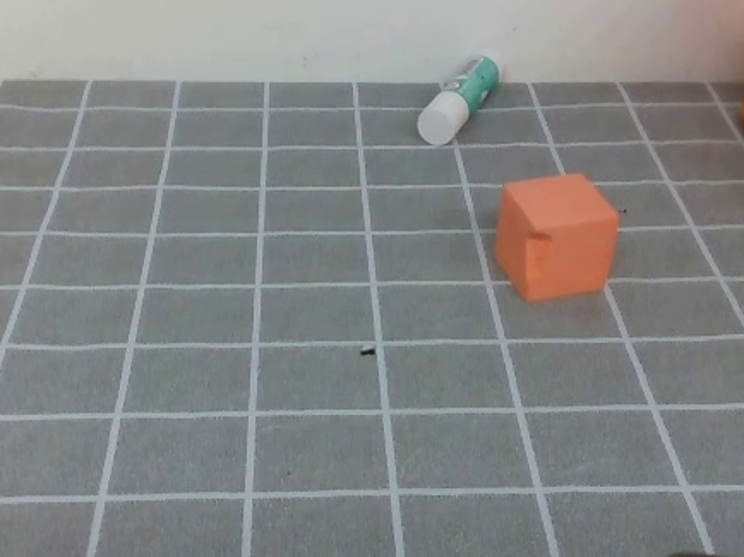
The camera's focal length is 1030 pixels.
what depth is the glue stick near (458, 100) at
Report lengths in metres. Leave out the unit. 0.529
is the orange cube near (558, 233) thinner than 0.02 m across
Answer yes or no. No.
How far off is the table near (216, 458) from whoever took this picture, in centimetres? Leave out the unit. 36.1
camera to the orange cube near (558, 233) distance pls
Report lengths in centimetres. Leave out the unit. 41.0
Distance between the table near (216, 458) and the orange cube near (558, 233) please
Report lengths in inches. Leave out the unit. 6.4
